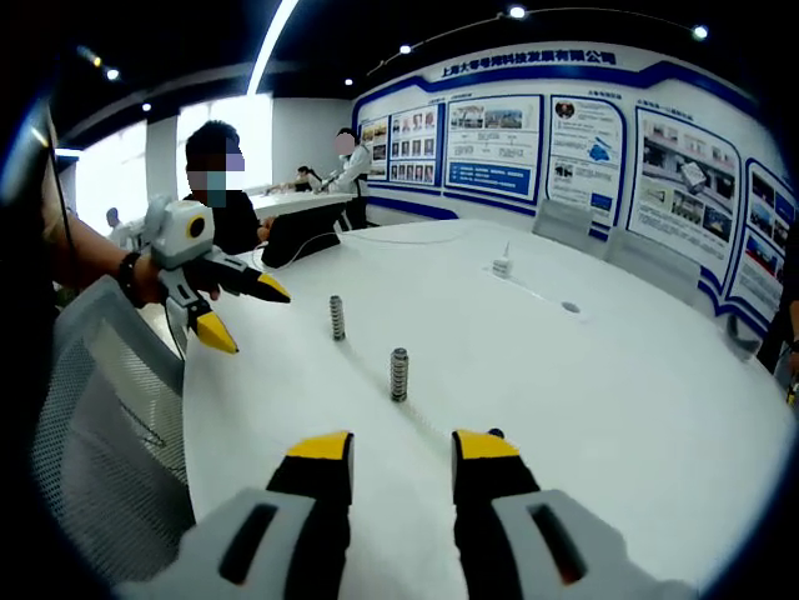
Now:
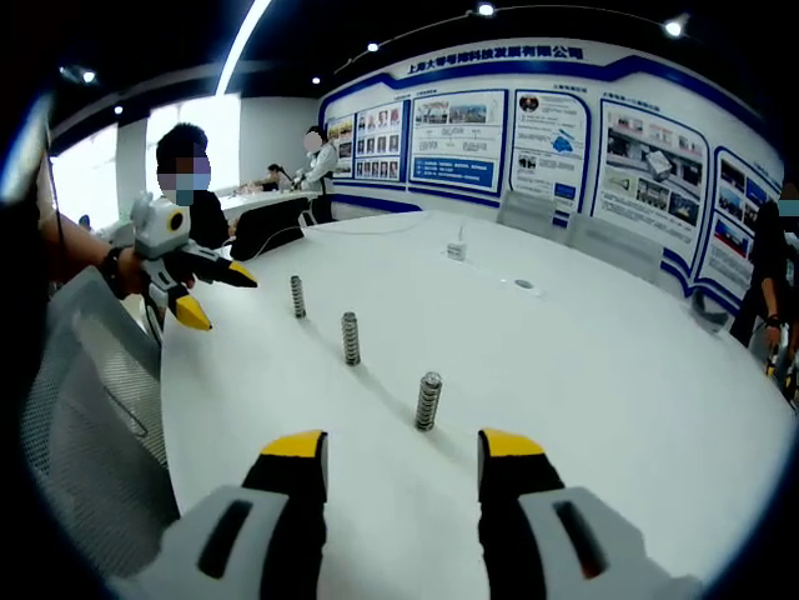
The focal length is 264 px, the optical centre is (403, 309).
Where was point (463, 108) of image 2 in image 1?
[499, 112]
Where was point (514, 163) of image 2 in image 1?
[551, 171]
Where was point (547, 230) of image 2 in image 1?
[584, 243]
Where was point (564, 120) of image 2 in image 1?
[600, 128]
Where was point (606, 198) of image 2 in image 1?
[642, 210]
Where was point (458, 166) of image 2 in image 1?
[494, 173]
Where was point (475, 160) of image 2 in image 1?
[511, 167]
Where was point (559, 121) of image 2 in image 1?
[596, 129]
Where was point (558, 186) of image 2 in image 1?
[595, 197]
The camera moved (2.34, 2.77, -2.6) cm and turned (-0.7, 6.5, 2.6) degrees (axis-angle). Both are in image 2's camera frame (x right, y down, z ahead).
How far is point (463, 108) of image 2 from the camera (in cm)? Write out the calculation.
Match in image 1: (499, 112)
Lens distortion: too large to triangulate
Depth ≈ 194.9 cm
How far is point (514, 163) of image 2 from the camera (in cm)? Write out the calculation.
Match in image 1: (551, 171)
Lens distortion: too large to triangulate
Depth ≈ 184.8 cm
